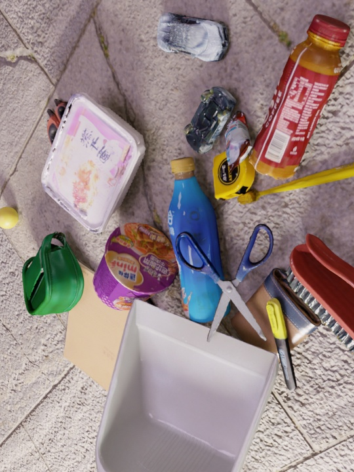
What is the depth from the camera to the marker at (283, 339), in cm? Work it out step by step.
Opposite edges: (271, 298), (294, 389)
Actual size across the line of sight ~ 11.6 cm
Apparent size = sqrt((294 - 271)**2 + (389 - 298)**2) = 94 px
Focal length ~ 600 px
Distance = focal length * actual size / apparent size = 600 * 11.6 / 94 = 74.0 cm
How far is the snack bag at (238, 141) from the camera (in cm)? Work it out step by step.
Opposite edges: (240, 111), (230, 172)
Actual size across the line of sight ~ 7.3 cm
Apparent size = sqrt((240 - 230)**2 + (172 - 111)**2) = 62 px
Distance = focal length * actual size / apparent size = 600 * 7.3 / 62 = 70.6 cm
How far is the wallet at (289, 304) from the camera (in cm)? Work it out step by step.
Opposite edges: (240, 339), (294, 292)
Actual size across the line of sight ~ 9.2 cm
Apparent size = sqrt((294 - 240)**2 + (339 - 292)**2) = 72 px
Distance = focal length * actual size / apparent size = 600 * 9.2 / 72 = 76.7 cm
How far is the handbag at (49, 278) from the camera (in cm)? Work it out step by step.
Opposite edges: (53, 232), (52, 314)
Actual size across the line of sight ~ 13.9 cm
Apparent size = sqrt((53 - 52)**2 + (314 - 232)**2) = 82 px
Distance = focal length * actual size / apparent size = 600 * 13.9 / 82 = 101.7 cm
